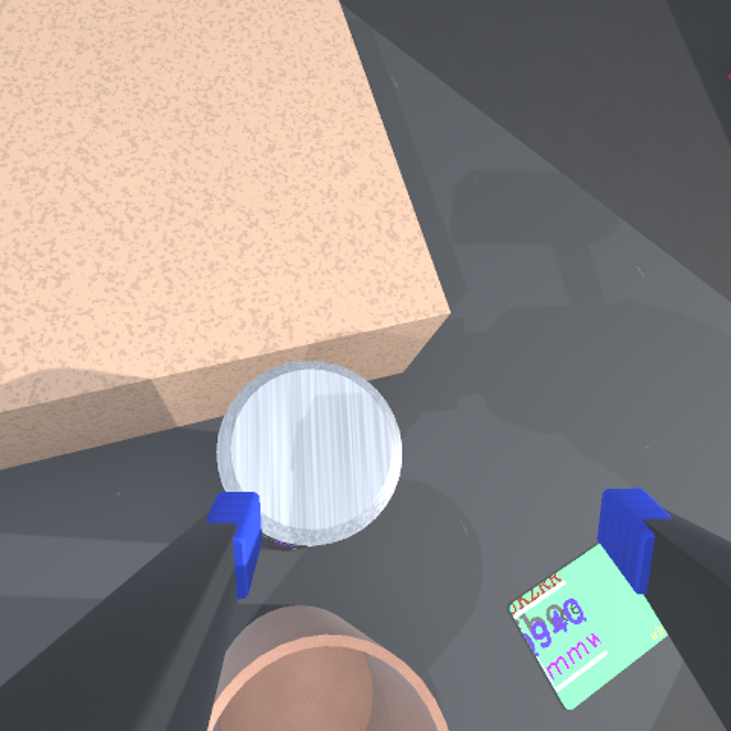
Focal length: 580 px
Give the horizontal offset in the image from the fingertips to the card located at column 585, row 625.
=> Roughly 10.1cm to the right for the card located at column 585, row 625.
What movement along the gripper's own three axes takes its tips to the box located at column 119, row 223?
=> Roughly 10.7cm to the left, 5.3cm up and 13.0cm forward.
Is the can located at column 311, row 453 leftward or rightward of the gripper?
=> Should be left.
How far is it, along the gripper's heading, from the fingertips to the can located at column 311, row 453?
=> 4.4cm from the fingertips.
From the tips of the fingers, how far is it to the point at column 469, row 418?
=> Approximately 20.4cm.
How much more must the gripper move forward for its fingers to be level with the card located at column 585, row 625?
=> 14.0cm.
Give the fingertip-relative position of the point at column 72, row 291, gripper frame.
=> The point at column 72, row 291 is 12.0cm to the left, 2.9cm up and 11.1cm forward.
